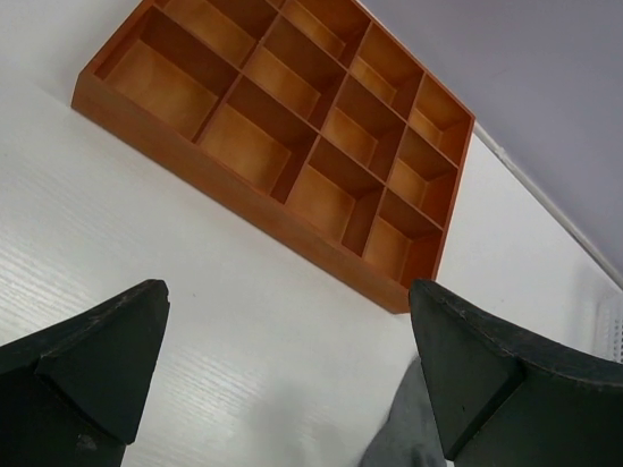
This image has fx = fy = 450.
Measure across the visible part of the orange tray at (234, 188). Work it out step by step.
Actual span ≈ 33.9 cm
Opposite edges: (141, 1), (454, 203)
Apparent span = sqrt((454 - 141)^2 + (203 - 1)^2) = 373 px
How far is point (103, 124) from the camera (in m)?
0.33
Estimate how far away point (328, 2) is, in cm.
45.7
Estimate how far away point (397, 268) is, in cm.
45.6
